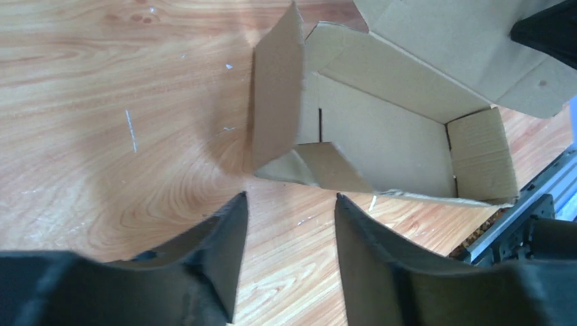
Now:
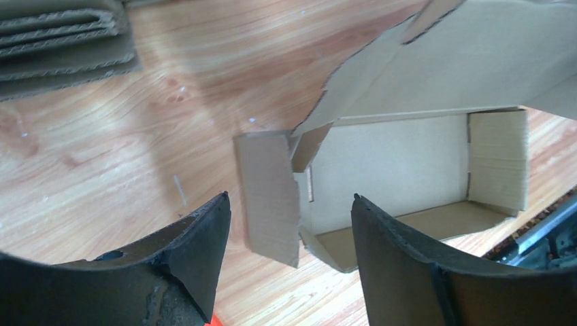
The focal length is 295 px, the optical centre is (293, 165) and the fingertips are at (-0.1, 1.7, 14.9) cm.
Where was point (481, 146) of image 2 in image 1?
[463, 148]
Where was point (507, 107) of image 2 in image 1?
[481, 107]
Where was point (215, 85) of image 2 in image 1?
[190, 17]
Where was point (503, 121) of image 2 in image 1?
[481, 120]
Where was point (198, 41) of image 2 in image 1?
out of view
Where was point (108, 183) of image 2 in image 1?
[28, 100]
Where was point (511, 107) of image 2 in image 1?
[485, 106]
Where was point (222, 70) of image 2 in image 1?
[199, 4]
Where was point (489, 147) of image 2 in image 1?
[471, 147]
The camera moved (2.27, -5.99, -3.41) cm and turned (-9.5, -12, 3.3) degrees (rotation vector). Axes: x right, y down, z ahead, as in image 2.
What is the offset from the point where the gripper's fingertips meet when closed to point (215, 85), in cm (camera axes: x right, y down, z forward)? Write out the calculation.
Match in image 1: (190, 17)
Lens distortion: small
With the camera's turn undone = (190, 17) rotated by (9.5, 12, -3.3) degrees = (239, -35)
Parallax in y = -35 - 85 = -120 px
Pixels from centre = -35 - 165 = -200 px
Depth = (focal length × move down - pixels from centre × move ahead) / parallax = (295 × (-5.99) - (-200) × (-3.41)) / (-120) = (-1767.05 - 682) / (-120) = -2449.05 / (-120) = 20.4 cm
Right of the camera = (x - centre x) × depth / focal length = (215 - 293) × 20.4 / 295 = -5.4 cm
Down from the camera = (y - centre y) × depth / focal length = (85 - 165) × 20.4 / 295 = -5.5 cm
Offset = (right, down, depth) - fingertips = (-5.4, -5.5, 20.4) - (-0.1, 1.7, 14.9) = (-5.3, -7.2, 5.5) cm
Would closing now pinch that exact spot? no
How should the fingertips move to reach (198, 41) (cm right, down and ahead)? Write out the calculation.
Match in image 1: out of view, so can't triangulate
Depth by eye ≈ 19.5 cm
Right of the camera ≈ -6.4 cm
Down from the camera ≈ -8.3 cm
Offset = (right, down, depth) - fingertips = (-6.4, -8.3, 19.5) - (-0.1, 1.7, 14.9) = (-6.3, -10.0, 4.6) cm
Would closing now pinch that exact spot? no
